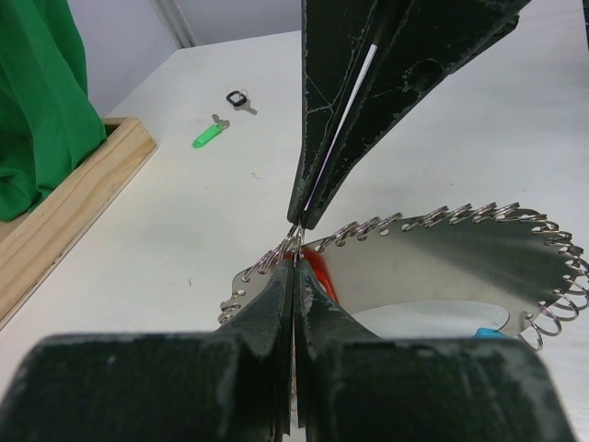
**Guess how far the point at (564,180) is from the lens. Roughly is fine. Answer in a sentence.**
In camera coordinates, the point at (564,180) has a depth of 279 mm.

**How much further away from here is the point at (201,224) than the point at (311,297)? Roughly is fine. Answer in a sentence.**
The depth offset of the point at (201,224) relative to the point at (311,297) is 269 mm.

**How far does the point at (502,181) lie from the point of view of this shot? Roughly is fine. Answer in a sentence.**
The distance between the lens and the point at (502,181) is 294 mm.

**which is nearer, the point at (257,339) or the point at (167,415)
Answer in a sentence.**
Comparing the point at (257,339) with the point at (167,415), the nearer to the camera is the point at (167,415).

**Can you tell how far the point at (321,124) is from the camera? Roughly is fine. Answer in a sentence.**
From where the picture was taken, the point at (321,124) is about 110 mm away.

